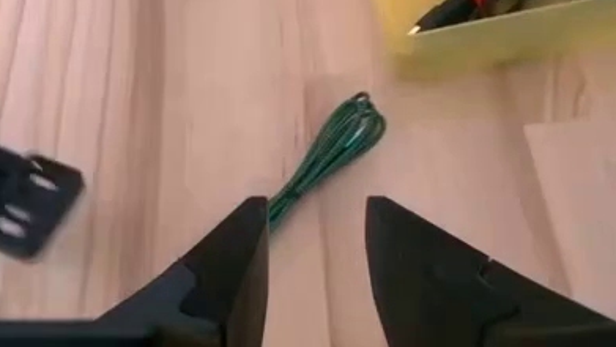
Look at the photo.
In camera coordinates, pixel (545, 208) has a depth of 322 mm.
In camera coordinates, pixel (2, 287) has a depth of 357 mm.
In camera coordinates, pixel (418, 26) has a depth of 350 mm.
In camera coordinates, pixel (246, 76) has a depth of 387 mm.
